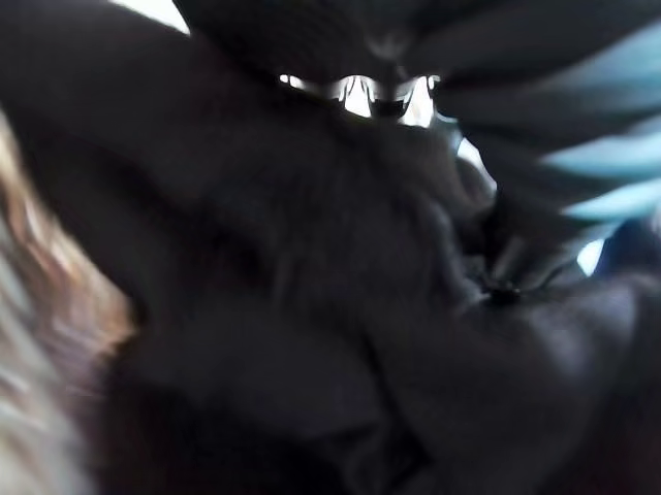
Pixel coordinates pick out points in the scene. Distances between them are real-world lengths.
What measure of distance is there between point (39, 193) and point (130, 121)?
3.0cm

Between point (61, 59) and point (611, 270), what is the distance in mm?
156

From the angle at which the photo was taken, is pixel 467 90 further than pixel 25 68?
No

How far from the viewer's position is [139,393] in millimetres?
74

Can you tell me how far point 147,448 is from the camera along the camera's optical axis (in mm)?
71

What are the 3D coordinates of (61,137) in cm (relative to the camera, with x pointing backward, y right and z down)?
(-8.3, -7.1, -3.3)

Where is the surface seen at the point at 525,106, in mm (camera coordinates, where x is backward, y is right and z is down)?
(-50, 29, -25)

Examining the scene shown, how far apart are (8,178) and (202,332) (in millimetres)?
70

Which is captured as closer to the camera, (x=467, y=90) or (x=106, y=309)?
(x=467, y=90)

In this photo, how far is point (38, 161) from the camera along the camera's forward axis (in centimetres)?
8.3

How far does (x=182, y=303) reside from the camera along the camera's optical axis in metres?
0.078

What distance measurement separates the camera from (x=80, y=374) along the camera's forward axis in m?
0.084

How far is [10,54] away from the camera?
0.254 feet

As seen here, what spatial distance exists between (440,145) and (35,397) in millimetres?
122

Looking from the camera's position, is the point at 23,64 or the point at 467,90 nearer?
the point at 467,90

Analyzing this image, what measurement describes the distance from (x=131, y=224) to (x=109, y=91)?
0.035m

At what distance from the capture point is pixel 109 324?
0.087 meters

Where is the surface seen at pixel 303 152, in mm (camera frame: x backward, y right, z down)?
(-84, -9, -30)

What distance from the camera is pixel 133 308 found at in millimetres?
81

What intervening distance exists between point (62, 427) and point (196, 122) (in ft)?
0.273

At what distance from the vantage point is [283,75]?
0.276 ft
